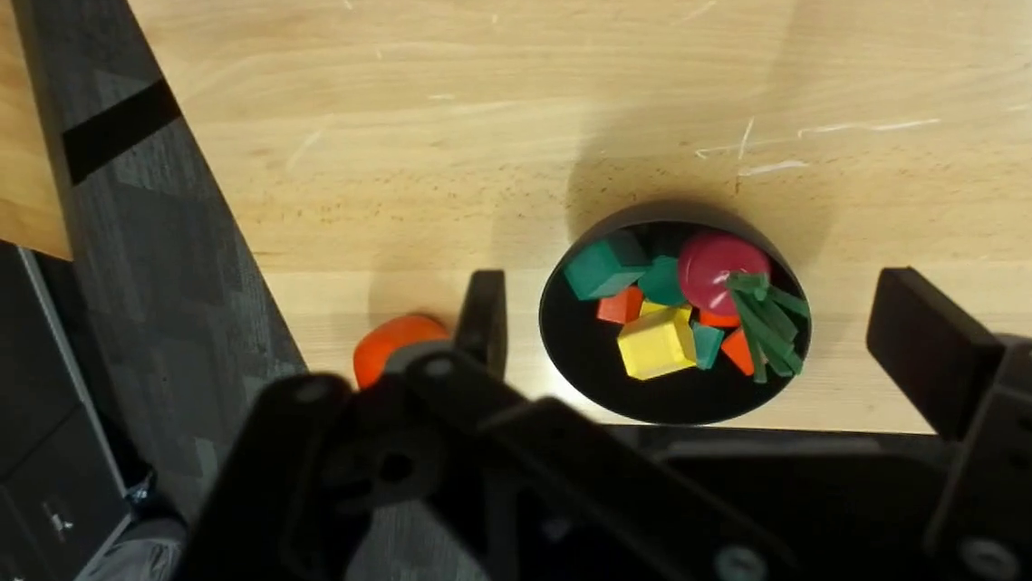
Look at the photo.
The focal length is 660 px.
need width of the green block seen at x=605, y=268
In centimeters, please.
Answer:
Roughly 5.1 cm.
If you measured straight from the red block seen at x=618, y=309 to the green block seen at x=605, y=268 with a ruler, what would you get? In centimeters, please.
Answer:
Approximately 6.1 cm.
